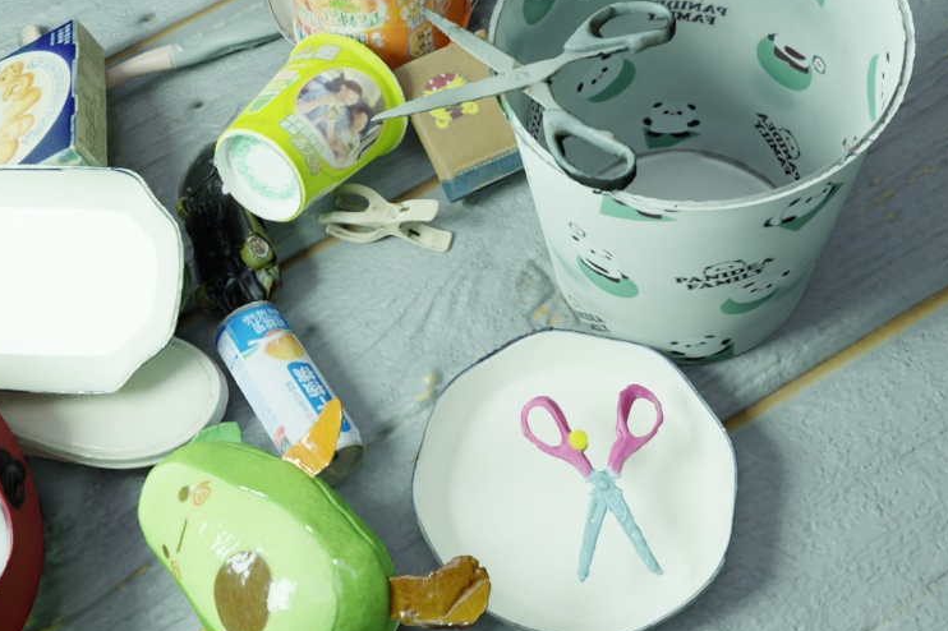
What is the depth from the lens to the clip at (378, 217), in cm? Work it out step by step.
Edges: (320, 216), (453, 241)
Physical span across the line of sight ~ 10.3 cm
Apparent span = sqrt((453 - 320)**2 + (241 - 216)**2) = 135 px
Focal length ~ 1170 px
Distance from the camera = focal length * physical span / apparent span = 1170 * 10.3 / 135 = 89.3 cm
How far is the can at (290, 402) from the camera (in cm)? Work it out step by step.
Edges: (233, 311), (343, 478)
Physical span across the line of sight ~ 14.1 cm
Apparent span = sqrt((343 - 233)**2 + (478 - 311)**2) = 200 px
Distance from the camera = focal length * physical span / apparent span = 1170 * 14.1 / 200 = 82.5 cm
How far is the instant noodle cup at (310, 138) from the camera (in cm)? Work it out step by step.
Edges: (379, 57), (249, 212)
Physical span across the line of sight ~ 15.3 cm
Apparent span = sqrt((379 - 249)**2 + (212 - 57)**2) = 202 px
Distance from the camera = focal length * physical span / apparent span = 1170 * 15.3 / 202 = 88.6 cm
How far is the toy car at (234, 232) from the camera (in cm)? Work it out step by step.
Edges: (204, 147), (251, 303)
Physical span across the line of sight ~ 12.7 cm
Apparent span = sqrt((251 - 204)**2 + (303 - 147)**2) = 163 px
Distance from the camera = focal length * physical span / apparent span = 1170 * 12.7 / 163 = 91.2 cm
